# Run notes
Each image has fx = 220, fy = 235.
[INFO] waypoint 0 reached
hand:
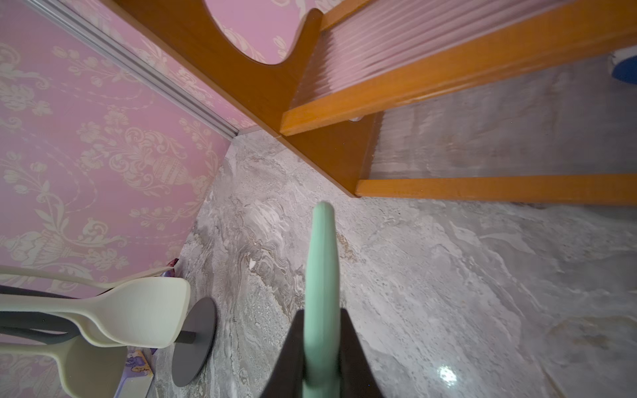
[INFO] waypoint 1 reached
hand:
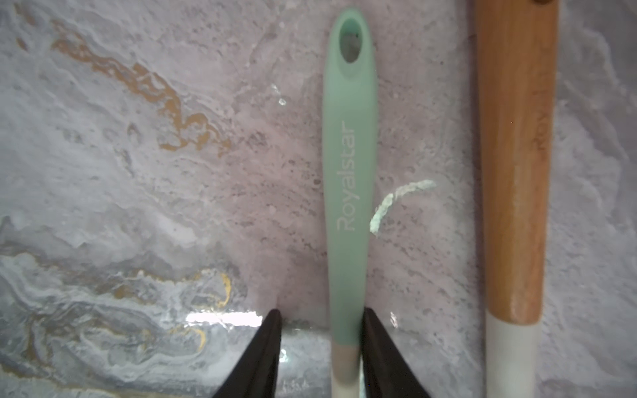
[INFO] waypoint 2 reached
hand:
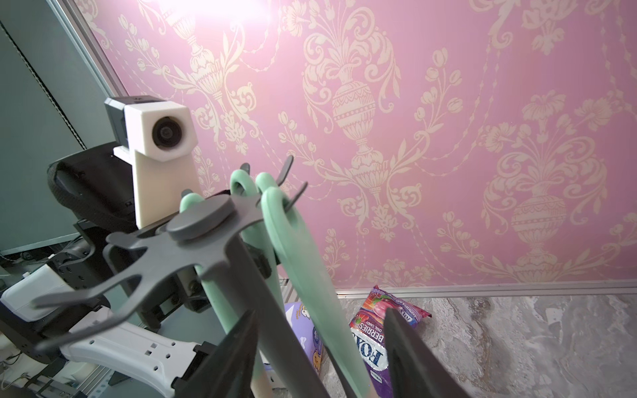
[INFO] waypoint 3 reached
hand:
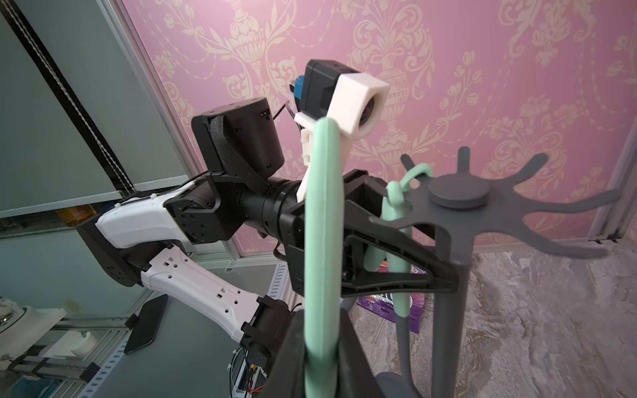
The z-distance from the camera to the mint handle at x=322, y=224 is 0.063 m.
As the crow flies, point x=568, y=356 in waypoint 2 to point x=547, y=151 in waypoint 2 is 0.290 m.
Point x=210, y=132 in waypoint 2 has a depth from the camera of 0.532 m.
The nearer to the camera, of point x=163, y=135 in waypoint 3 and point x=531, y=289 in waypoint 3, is point x=531, y=289 in waypoint 3.
